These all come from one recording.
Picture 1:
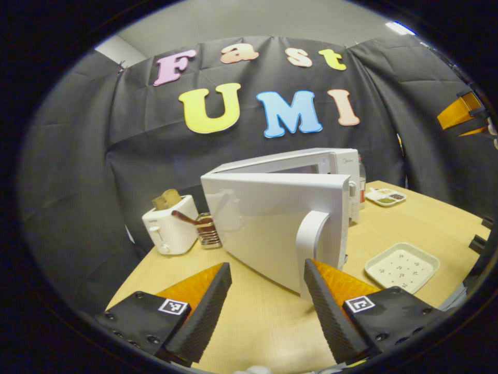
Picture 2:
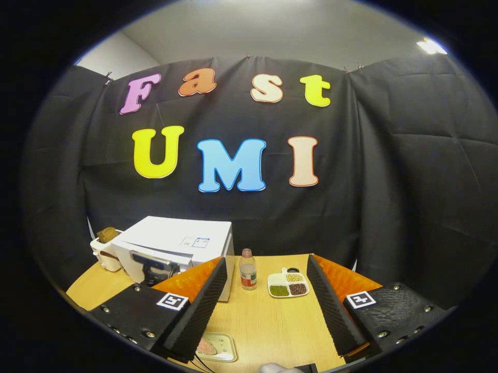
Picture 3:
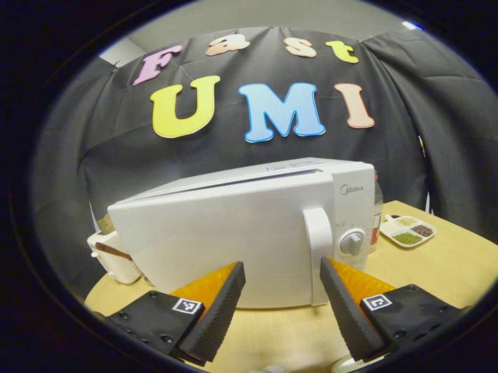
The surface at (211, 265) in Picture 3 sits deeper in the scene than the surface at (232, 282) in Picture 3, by 0.08 meters.
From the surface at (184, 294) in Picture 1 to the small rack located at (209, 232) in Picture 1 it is 0.46 meters.
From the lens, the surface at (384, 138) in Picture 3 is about 0.62 meters away.
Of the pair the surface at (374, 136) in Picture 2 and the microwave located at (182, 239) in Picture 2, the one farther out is the surface at (374, 136) in Picture 2.
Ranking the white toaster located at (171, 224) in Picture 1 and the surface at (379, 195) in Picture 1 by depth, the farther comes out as the surface at (379, 195) in Picture 1.
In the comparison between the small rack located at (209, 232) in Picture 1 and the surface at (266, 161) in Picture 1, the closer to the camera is the surface at (266, 161) in Picture 1.
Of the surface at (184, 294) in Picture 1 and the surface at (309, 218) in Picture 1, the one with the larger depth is the surface at (309, 218) in Picture 1.
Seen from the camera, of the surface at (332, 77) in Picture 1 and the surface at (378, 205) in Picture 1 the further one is the surface at (332, 77) in Picture 1.
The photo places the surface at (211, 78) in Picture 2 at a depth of 0.75 meters.
